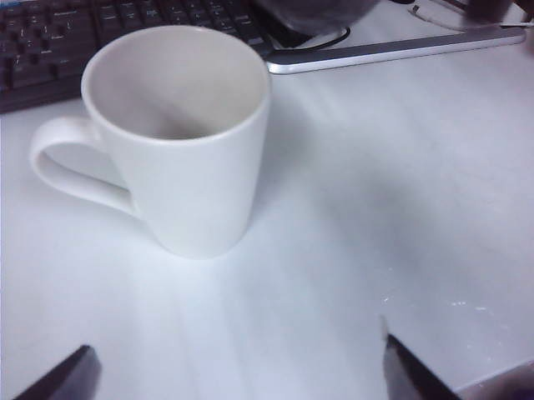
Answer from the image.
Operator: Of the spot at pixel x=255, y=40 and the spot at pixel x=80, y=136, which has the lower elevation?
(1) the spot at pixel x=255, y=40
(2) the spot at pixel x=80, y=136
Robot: (1)
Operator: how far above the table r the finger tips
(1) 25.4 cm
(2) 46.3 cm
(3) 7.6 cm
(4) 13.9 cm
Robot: (4)
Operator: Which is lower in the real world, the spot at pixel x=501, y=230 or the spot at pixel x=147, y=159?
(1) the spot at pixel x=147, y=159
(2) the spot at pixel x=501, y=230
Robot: (2)
